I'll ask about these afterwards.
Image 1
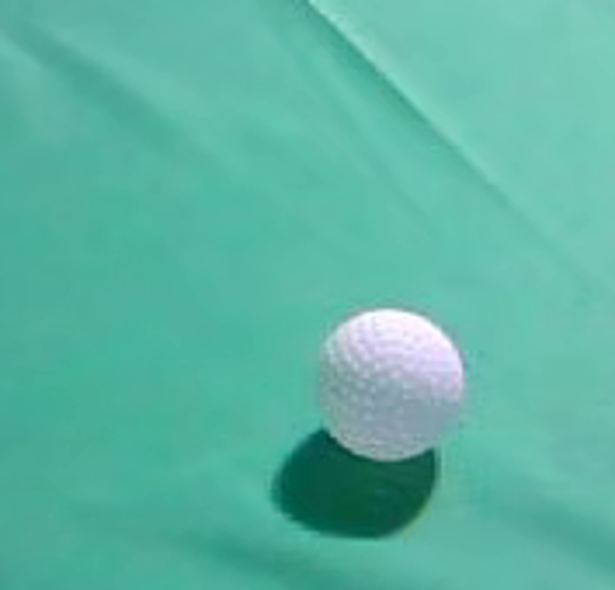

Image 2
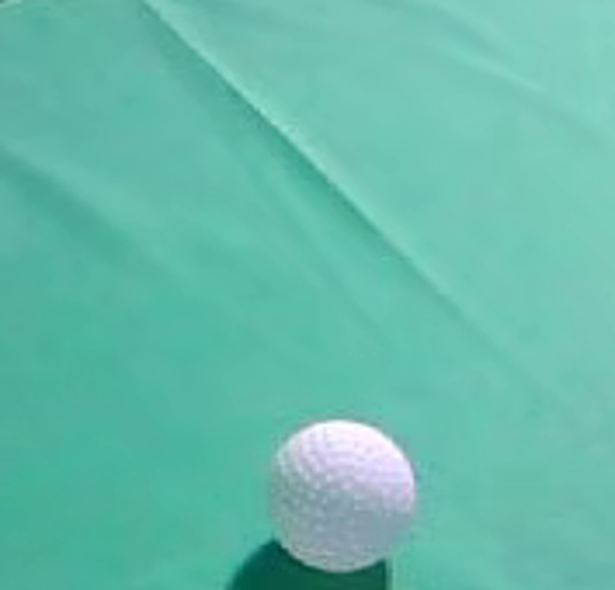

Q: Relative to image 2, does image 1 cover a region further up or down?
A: Down
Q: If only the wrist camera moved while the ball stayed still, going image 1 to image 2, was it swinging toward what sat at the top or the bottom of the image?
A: The top
